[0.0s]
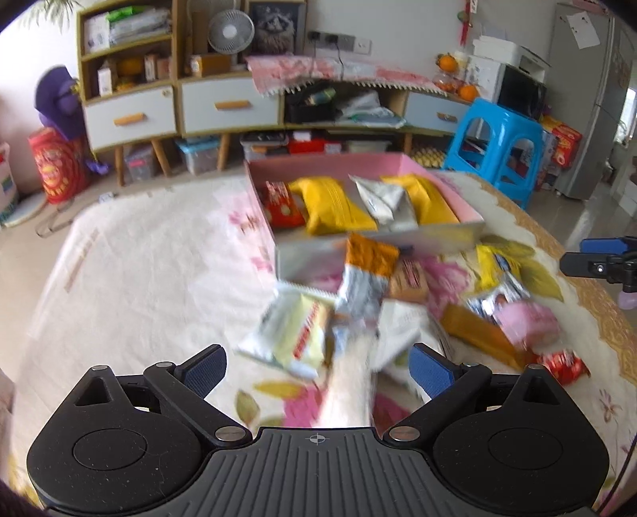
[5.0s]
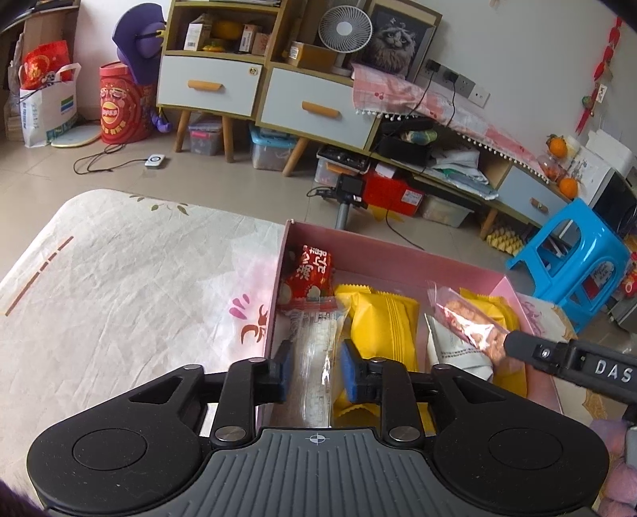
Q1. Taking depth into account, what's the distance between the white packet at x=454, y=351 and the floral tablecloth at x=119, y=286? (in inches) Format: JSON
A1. {"result_in": 10.4}

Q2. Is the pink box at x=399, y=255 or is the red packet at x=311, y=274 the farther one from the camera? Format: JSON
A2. {"result": "pink box"}

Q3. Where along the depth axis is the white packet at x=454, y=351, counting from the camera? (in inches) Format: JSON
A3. {"result_in": 7.4}

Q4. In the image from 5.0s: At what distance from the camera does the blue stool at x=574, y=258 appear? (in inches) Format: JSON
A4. {"result_in": 30.1}

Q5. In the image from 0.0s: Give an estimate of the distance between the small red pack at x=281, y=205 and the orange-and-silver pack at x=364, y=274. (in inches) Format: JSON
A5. {"result_in": 5.4}

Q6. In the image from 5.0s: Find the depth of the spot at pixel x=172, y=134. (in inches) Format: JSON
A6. {"result_in": 41.9}

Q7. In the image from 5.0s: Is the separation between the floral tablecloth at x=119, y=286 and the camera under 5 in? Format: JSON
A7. {"result": false}

